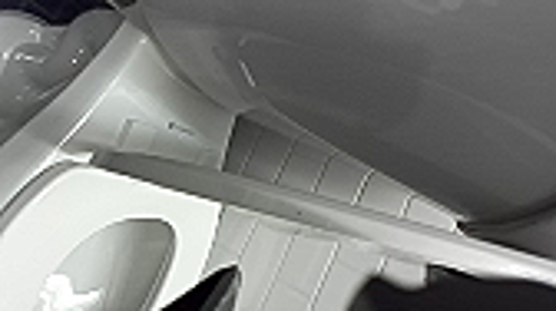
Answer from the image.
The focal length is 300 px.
I need to know which of pixel x=81, y=193 and pixel x=279, y=163 is farther from the camera.
=> pixel x=279, y=163
the camera and pixel x=332, y=180 more than 30 centimetres apart?
=> Yep
Which one is more distant from the lens: pixel x=24, y=243 or pixel x=193, y=259?
=> pixel x=193, y=259
How far back from the lens is pixel x=24, y=289, in cm? A rough figure will do.
=> 29
